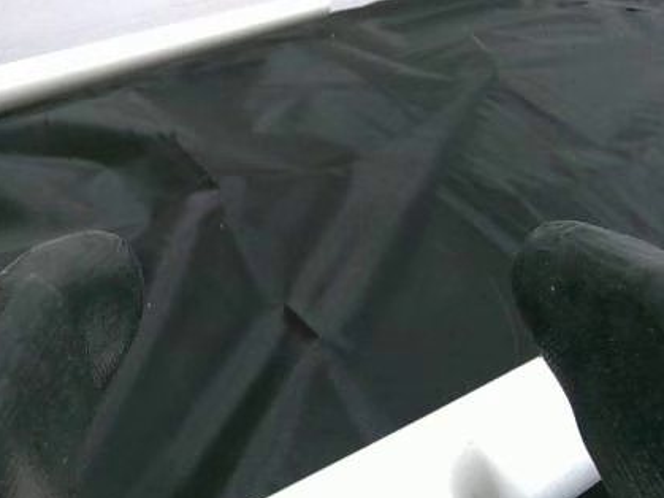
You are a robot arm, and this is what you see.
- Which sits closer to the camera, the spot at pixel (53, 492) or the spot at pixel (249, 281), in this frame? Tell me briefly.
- The spot at pixel (53, 492) is closer to the camera.
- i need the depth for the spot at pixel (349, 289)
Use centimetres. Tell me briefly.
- Looks like 29.7 cm.
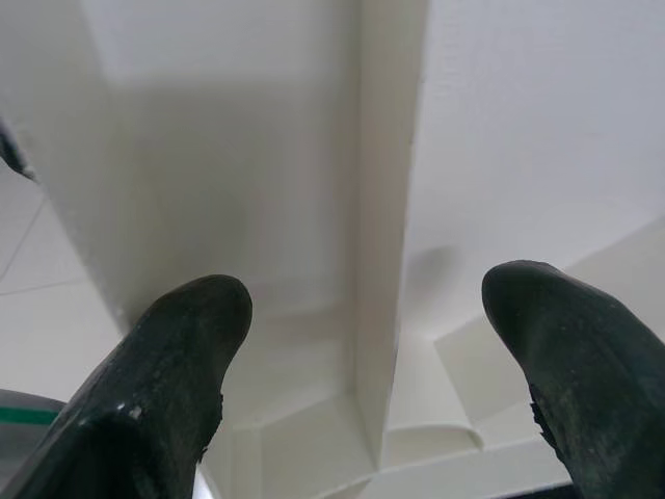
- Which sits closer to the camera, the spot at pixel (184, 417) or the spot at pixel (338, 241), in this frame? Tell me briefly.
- The spot at pixel (184, 417) is closer to the camera.
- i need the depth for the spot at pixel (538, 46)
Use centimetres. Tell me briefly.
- Looks like 8.4 cm.
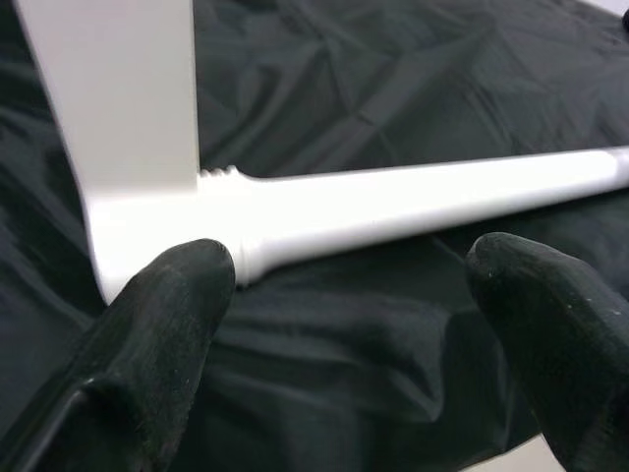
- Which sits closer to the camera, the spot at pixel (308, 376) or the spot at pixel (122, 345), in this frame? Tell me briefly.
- The spot at pixel (122, 345) is closer to the camera.
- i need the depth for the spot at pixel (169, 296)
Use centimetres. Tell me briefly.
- Looks like 6.9 cm.
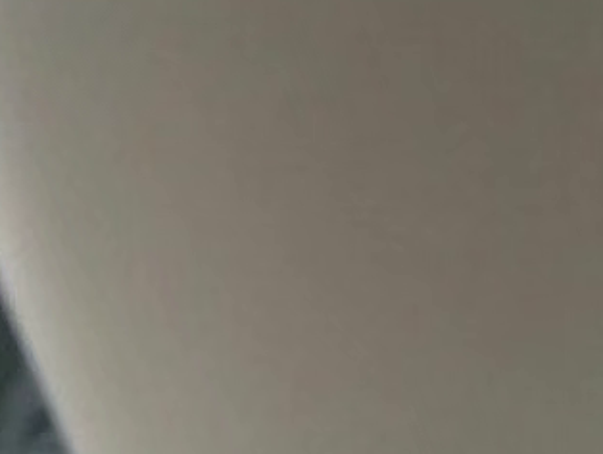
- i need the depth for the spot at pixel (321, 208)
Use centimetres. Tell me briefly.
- Looks like 7.7 cm.
